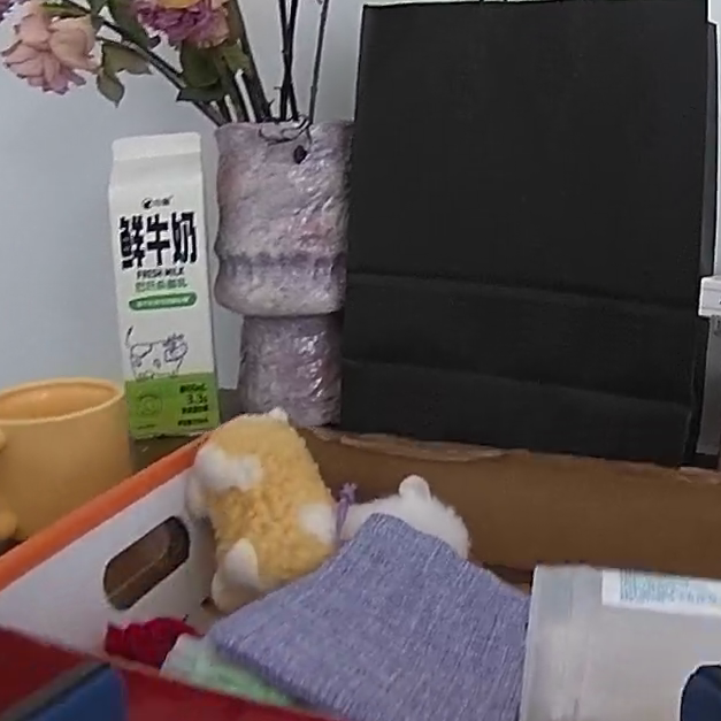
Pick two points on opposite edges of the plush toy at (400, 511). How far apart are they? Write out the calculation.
Real span: about 5.2 cm
Opposite edges: (354, 505), (461, 519)
Apparent span = sqrt((461 - 354)^2 + (519 - 505)^2) = 108 px
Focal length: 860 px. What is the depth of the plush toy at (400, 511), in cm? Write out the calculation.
Depth = focal length * real span / apparent span = 860 * 5.2 / 108 = 41.4 cm
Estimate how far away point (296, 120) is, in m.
0.588
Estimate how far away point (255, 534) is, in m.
0.358
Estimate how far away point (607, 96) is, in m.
0.497
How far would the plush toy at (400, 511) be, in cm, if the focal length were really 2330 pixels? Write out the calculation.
Depth = focal length * real span / apparent span = 2330 * 5.2 / 108 = 112.2 cm
